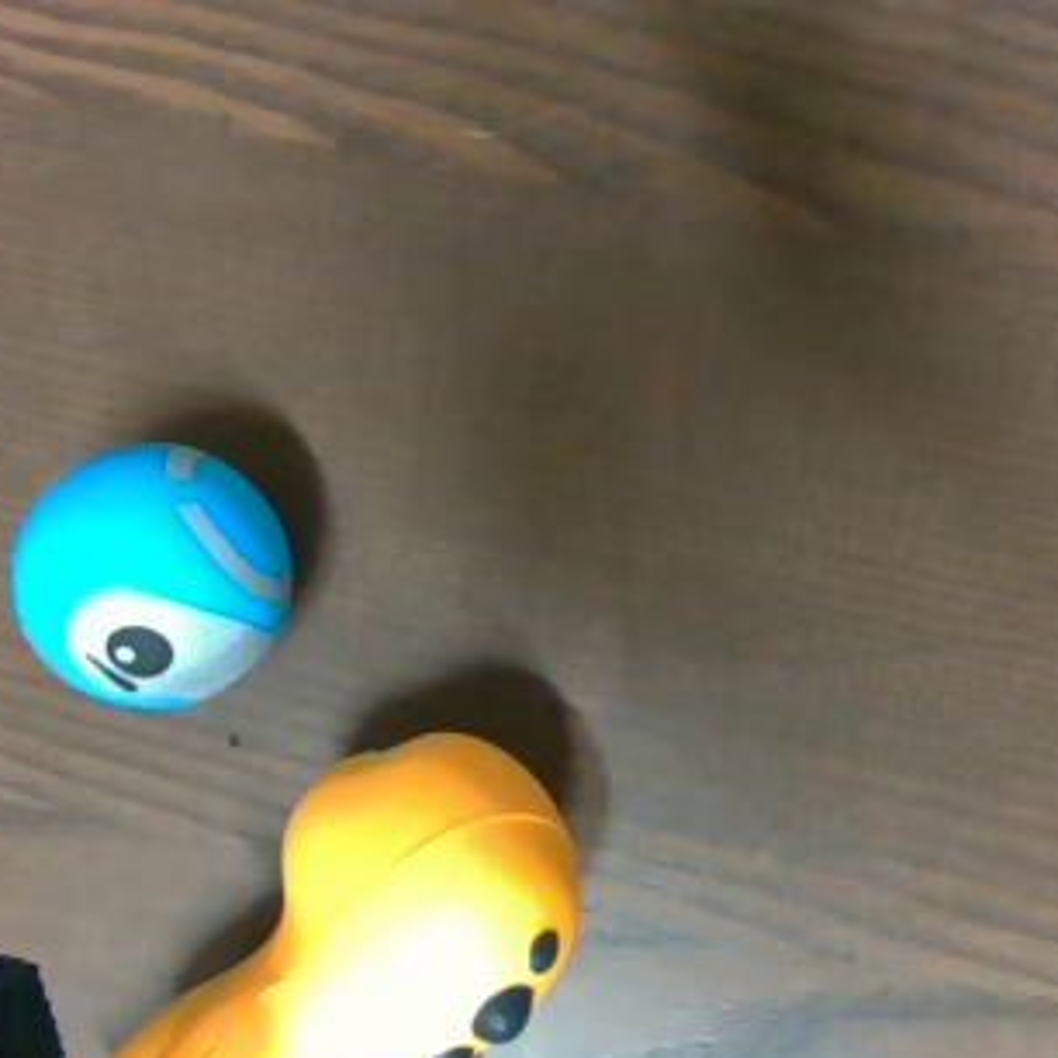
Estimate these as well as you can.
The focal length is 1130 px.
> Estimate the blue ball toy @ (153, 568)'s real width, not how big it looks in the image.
0.056 m
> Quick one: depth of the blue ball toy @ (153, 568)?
0.226 m
